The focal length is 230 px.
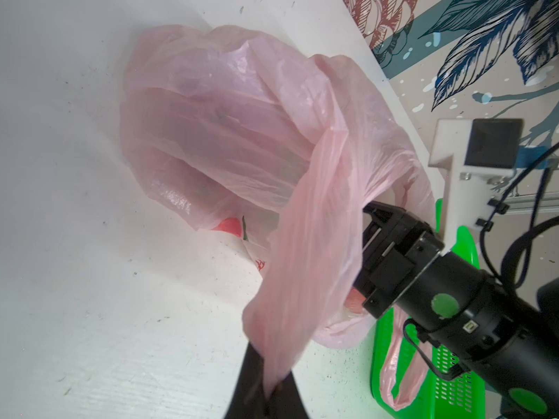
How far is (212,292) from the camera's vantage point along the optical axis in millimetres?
231

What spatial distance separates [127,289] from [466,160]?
264mm

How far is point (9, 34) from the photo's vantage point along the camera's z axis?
14.5cm

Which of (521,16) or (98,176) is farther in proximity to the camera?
(521,16)

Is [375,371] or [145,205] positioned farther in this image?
[375,371]

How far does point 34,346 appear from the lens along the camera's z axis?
0.472 feet

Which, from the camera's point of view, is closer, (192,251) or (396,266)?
(396,266)

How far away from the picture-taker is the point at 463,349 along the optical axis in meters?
0.168

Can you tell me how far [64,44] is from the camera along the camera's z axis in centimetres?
16.5

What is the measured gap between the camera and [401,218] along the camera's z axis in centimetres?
16.8

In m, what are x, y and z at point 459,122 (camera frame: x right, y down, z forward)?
(0.123, -0.056, 0.170)

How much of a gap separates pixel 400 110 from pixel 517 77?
0.217m

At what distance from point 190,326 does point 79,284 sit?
0.096 m

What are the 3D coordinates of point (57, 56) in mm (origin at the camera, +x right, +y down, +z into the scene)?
(-166, -107, 161)

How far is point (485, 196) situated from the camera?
0.174 m

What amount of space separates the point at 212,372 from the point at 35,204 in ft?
0.642

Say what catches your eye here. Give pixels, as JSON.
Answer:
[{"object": "plastic bag", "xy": [218, 126]}]

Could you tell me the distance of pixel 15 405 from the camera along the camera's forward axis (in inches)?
5.38
